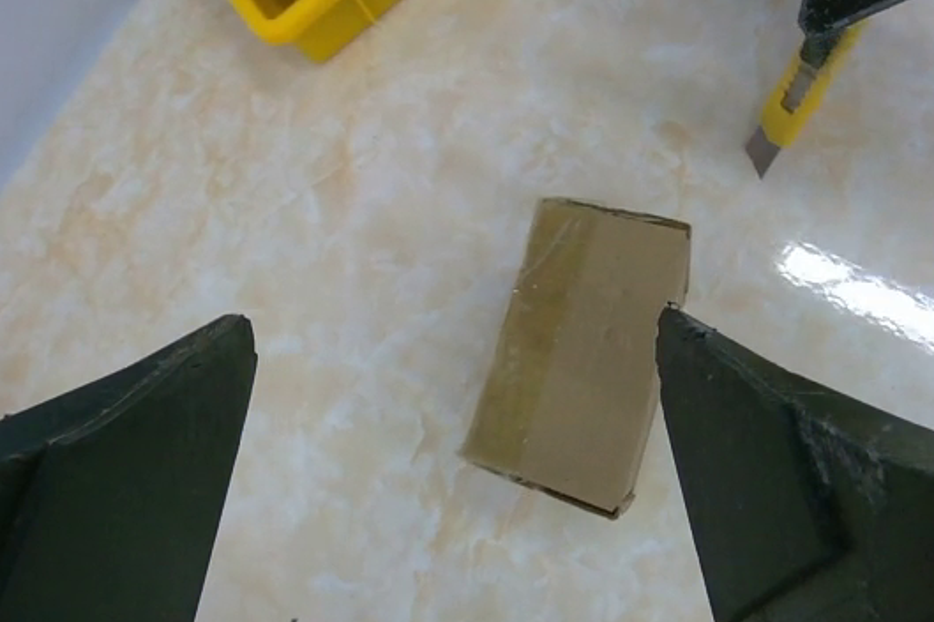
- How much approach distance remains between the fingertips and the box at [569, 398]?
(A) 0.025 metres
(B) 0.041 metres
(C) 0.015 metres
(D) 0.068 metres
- B
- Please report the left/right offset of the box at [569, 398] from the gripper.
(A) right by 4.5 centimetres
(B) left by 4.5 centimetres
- A
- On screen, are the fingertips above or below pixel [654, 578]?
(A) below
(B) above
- B
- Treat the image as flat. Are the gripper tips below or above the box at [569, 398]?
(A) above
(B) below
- A
